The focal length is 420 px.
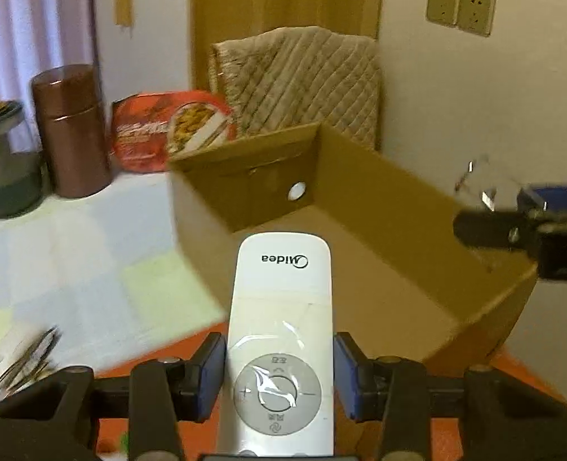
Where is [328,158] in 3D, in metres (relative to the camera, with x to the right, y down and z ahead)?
(0.060, -0.096, 0.555)

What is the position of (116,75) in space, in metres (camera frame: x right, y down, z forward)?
(-0.518, -0.484, 1.172)

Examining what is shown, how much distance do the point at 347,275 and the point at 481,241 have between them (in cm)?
33.4

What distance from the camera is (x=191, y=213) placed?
422 millimetres

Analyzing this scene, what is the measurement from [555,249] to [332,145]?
43.9cm

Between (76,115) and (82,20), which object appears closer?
(76,115)

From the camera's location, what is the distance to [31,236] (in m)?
0.530

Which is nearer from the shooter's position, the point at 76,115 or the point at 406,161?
the point at 76,115

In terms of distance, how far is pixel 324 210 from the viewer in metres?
0.604

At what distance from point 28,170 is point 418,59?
0.863 metres

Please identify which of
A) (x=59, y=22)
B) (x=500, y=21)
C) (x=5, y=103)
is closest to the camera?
(x=5, y=103)

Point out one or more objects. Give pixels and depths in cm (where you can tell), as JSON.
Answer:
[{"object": "white remote", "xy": [280, 326], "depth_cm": 15.7}, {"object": "brown canister", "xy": [69, 132], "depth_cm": 56.1}, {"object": "open cardboard box", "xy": [348, 242], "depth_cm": 55.2}, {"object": "wire rack", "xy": [483, 185]}, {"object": "dark glass jar", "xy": [4, 163]}]

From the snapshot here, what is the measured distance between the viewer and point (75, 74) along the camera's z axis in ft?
1.757

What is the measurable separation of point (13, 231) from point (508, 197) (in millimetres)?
958

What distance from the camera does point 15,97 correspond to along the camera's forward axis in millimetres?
1192

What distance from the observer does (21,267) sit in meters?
0.478

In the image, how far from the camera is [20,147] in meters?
0.537

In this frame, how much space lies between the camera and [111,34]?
1.110m
